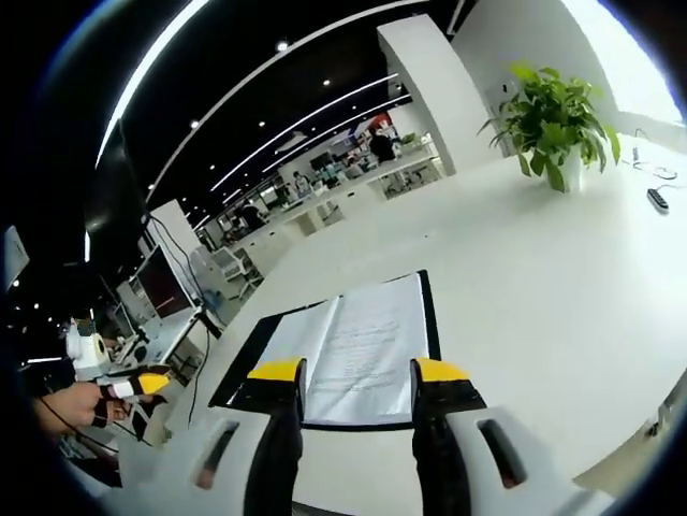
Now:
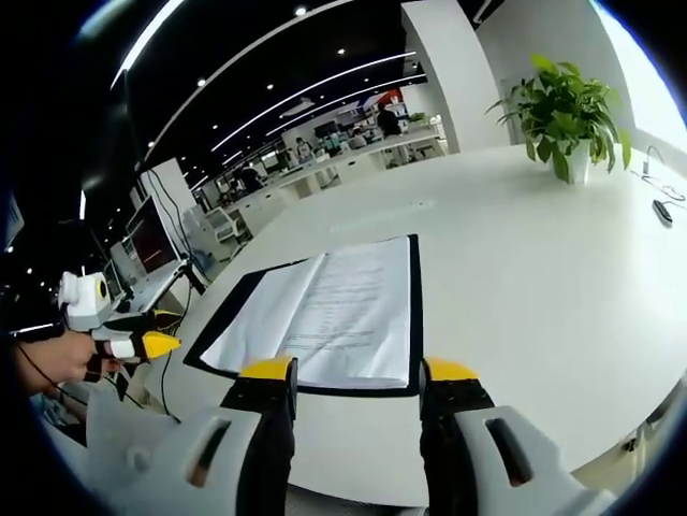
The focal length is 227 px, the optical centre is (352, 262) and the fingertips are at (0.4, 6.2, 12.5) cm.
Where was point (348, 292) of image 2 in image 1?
[367, 335]
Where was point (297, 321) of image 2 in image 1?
[322, 366]
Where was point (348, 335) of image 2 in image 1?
[373, 376]
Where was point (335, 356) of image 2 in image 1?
[363, 396]
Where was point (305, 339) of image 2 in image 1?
[332, 382]
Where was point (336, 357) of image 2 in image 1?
[364, 397]
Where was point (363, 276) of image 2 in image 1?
[380, 318]
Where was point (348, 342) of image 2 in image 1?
[374, 382]
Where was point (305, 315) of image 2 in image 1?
[329, 360]
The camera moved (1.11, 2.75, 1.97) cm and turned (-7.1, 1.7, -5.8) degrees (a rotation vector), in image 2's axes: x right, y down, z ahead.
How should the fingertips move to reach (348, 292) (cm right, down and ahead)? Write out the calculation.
Same point in image 1: (367, 335)
Lens distortion: too large to triangulate
Depth ≈ 35.0 cm
Right of the camera = (x - centre x) × depth / focal length = (348 - 352) × 35.0 / 227 = -0.6 cm
Down from the camera = (y - centre y) × depth / focal length = (292 - 262) × 35.0 / 227 = 4.6 cm
From the fingertips = (right, down, depth) - fingertips = (-0.6, 4.6, 35.0) - (0.4, 6.2, 12.5) = (-1.0, -1.6, 22.5) cm
Between the fingers? no
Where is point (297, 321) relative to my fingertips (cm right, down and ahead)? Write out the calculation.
Same point in image 1: (322, 366)
Lens distortion: too large to triangulate
Depth ≈ 33.5 cm
Right of the camera ≈ -8.5 cm
Down from the camera ≈ 9.1 cm
From the fingertips = (right, down, depth) - fingertips = (-8.5, 9.1, 33.5) - (0.4, 6.2, 12.5) = (-8.9, 2.9, 21.0) cm
Between the fingers? no
